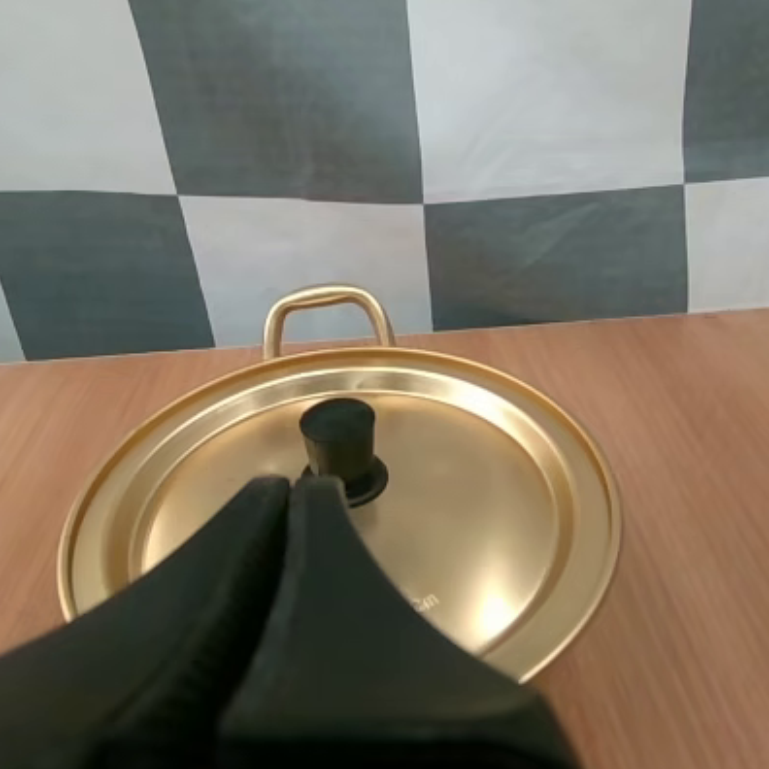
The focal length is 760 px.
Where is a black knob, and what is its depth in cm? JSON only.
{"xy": [340, 441], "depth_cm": 22.9}
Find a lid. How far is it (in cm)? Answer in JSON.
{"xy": [500, 496], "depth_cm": 24.3}
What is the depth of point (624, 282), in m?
0.459
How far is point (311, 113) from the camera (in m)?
0.437
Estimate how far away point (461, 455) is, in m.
0.262
